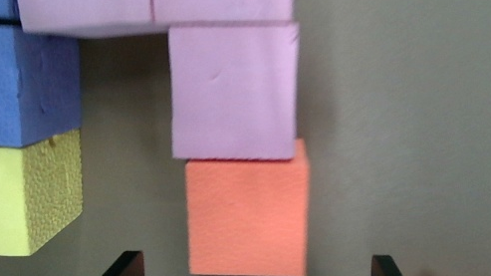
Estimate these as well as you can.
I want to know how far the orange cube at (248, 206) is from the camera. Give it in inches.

7.4 in.

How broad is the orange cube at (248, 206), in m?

0.059 m.

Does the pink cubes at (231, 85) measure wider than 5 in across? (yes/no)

No.

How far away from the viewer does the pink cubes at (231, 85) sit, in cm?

17.8 cm.

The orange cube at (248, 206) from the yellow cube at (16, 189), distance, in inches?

4.6 in.

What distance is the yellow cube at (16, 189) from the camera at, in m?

0.192 m.

